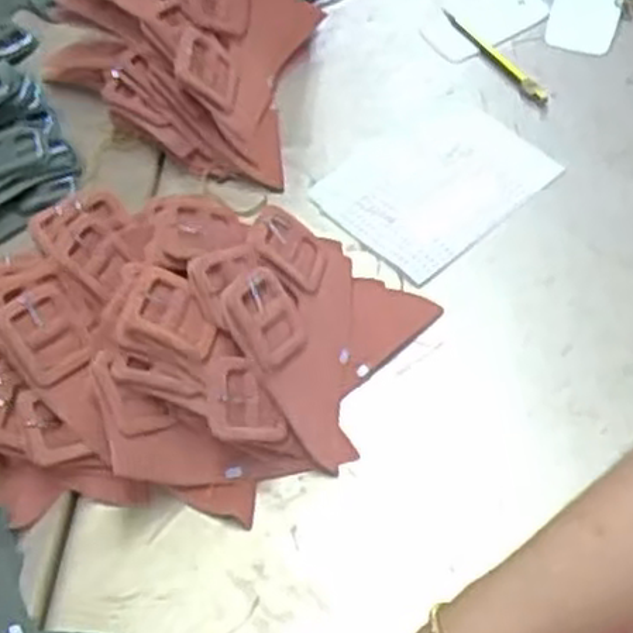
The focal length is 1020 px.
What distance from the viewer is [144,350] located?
0.56 metres

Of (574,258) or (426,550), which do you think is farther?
(574,258)

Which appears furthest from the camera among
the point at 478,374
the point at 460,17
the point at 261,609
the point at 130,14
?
the point at 460,17

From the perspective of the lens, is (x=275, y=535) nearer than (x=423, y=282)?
Yes

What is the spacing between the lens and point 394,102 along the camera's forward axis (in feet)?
2.55

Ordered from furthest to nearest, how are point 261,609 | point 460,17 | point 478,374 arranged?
point 460,17, point 478,374, point 261,609

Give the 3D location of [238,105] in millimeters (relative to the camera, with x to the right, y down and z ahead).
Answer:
(-55, -151, 728)

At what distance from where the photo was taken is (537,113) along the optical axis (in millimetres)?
753

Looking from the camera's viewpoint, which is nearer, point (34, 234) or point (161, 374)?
point (161, 374)

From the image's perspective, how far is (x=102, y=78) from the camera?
752mm

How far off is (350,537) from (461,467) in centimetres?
7.9

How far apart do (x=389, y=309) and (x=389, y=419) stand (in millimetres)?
77

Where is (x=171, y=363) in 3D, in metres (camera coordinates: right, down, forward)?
(-0.079, 0.025, 0.563)

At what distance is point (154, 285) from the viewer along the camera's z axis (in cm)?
57.6

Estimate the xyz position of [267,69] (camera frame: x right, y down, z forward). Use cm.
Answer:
(-3.7, -18.4, 75.9)

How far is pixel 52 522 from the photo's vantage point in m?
0.58

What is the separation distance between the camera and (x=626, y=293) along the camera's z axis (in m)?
0.65

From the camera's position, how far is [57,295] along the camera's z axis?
602 millimetres

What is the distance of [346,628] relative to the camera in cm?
55.7

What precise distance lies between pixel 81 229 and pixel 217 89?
0.14 m

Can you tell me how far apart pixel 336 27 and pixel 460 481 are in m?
0.39

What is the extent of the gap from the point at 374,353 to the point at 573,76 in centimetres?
29.0

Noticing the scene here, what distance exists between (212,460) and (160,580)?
70mm
